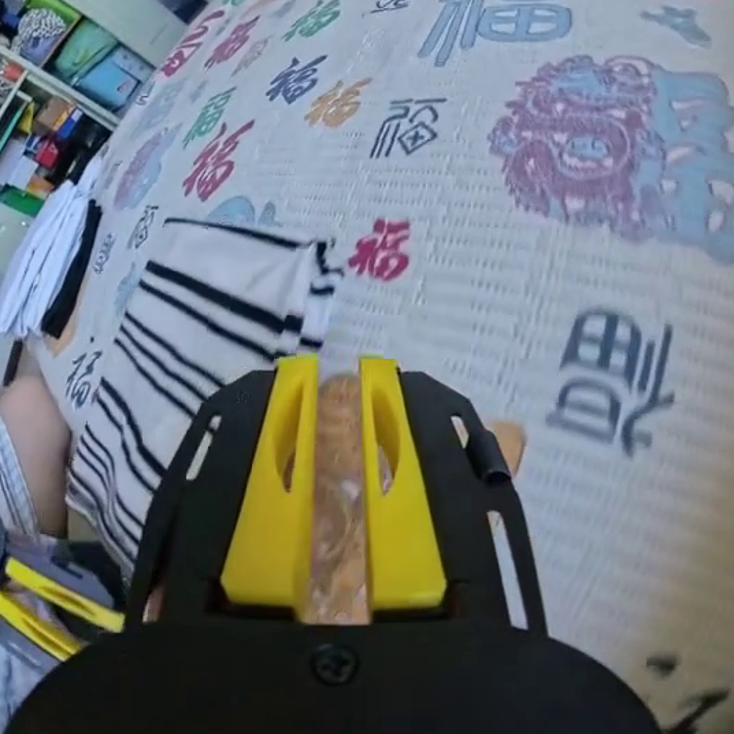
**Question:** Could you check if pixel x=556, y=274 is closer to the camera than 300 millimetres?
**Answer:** Yes

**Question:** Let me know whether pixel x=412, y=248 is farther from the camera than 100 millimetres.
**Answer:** Yes

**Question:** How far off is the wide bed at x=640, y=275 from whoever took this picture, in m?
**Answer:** About 0.178 metres

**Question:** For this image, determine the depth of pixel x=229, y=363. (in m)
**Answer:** About 0.294 metres

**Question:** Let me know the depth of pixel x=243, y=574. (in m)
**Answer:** About 0.060 metres

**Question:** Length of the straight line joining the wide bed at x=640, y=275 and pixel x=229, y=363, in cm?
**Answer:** About 28.8 centimetres

